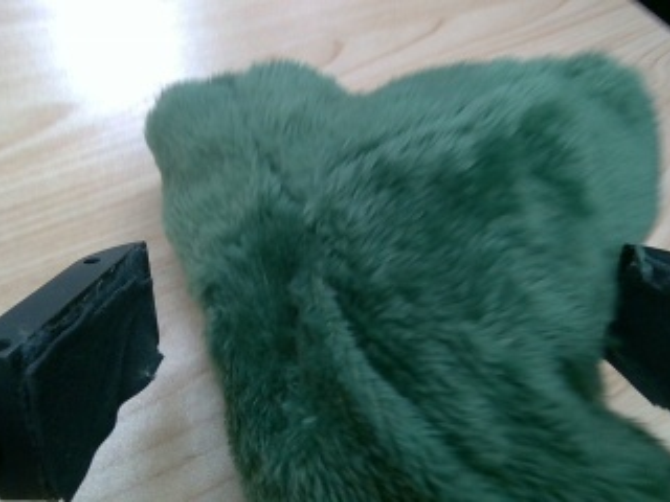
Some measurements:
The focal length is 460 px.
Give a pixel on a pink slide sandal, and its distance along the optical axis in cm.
The camera can't see the pink slide sandal from here.
What's the range from the camera to the furry green mass at (413,314)? In cm, please.
It's about 7.1 centimetres away.
